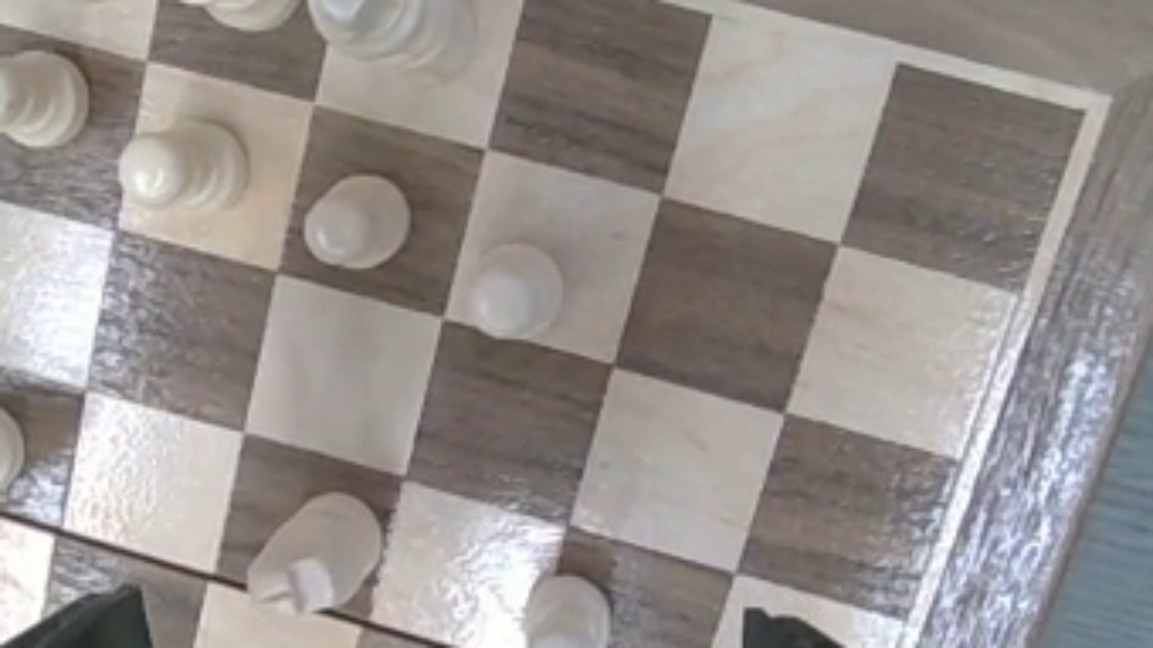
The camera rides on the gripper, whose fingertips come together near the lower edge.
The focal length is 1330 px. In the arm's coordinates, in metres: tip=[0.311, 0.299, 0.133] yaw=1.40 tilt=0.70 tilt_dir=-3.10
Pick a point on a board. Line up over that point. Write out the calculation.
Board: at (1083, 249)
Spot straight below the gripper: (531, 491)
Offset right in the picture ≈ 0.090 m
Offset up in the picture ≈ 0.043 m
Picture right, in the arm's axes = (cos(yaw), sin(yaw)) = (cos(1.40), sin(1.40)) = (0.170, 0.985)
Picture up, in the arm's axes = (-sin(yaw), cos(yaw)) = (-0.985, 0.170)
Move = offset right · picture right + offset up · picture up = 0.090 · (0.170, 0.985) + 0.043 · (-0.985, 0.170) = (-0.027, 0.096) m
New position = tip + move = (0.311, 0.299) + (-0.027, 0.096) = (0.284, 0.395) m
Distance to move = √((-0.027)² + 0.096²) = 0.100 m
Lined up to begin with (within 0.02 m)? 0.100 ≥ 0.02, so no
